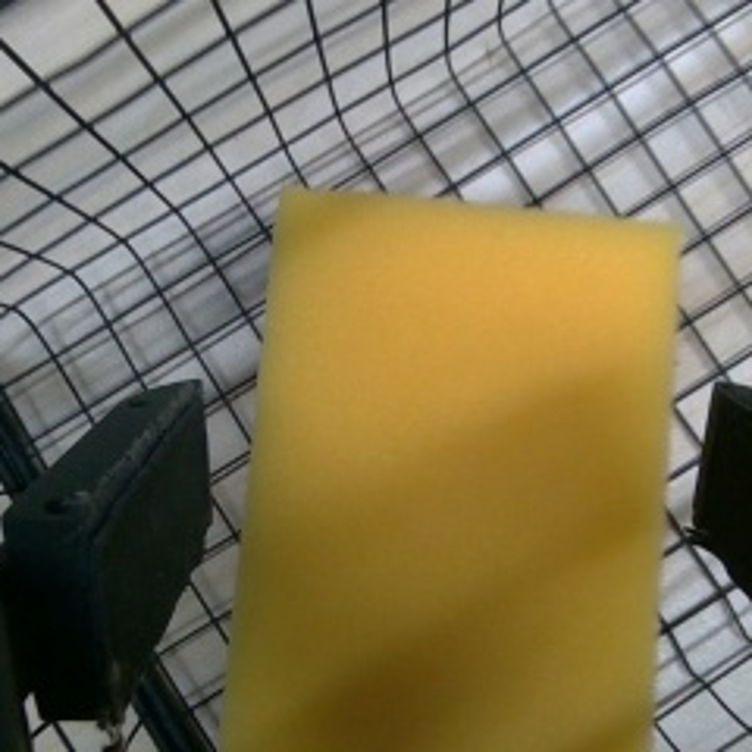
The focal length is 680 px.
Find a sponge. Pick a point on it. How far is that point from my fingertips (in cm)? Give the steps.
Where the fingertips would meet: at (453, 421), depth ≈ 11.4 cm
Sponge: at (459, 502), depth ≈ 10.7 cm
Forward = object depth − fingertip depth = 10.7 − 11.4 = -0.7 cm
Right of the fingertips ≈ 0.0 cm
Down from the fingertips ≈ 1.2 cm
Total distance = √(forward² + right² + down²) = √((-0.7)² + 0.0² + 1.2²) = 1.4 cm
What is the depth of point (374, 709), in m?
0.10
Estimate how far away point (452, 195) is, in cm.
14.6
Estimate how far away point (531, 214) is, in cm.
11.2
